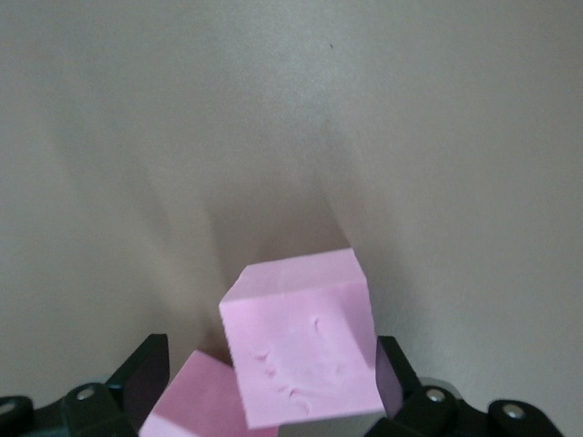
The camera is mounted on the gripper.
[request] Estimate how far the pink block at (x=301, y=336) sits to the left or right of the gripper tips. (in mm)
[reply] 13 mm to the right
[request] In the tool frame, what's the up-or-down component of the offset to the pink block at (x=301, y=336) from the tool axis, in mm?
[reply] 15 mm up
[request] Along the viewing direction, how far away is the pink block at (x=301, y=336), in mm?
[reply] ~151 mm
